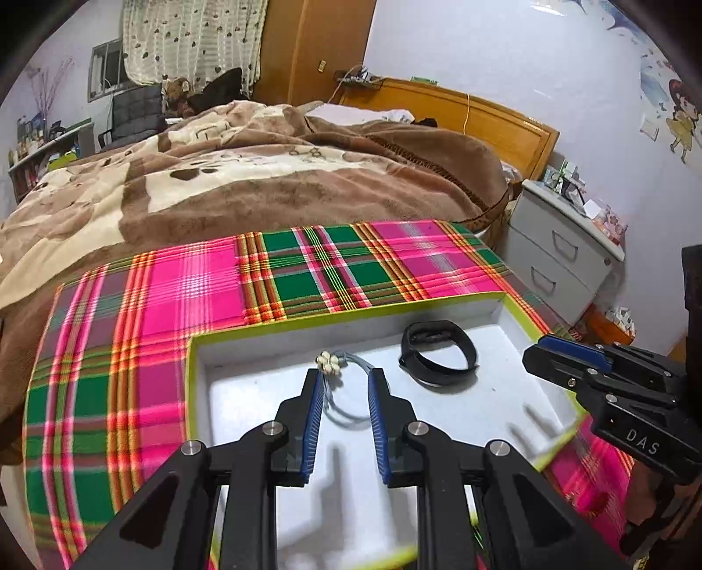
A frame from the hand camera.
pixel 452,276 camera depth (inches): 11.8
depth reading for pixel 315,507 (inches): 4.7
camera range gap pixel 359,110 over pixel 512,259 (inches): 18.0
range to pixel 142,453 (inches): 4.5
range to pixel 372,261 (inches): 11.4
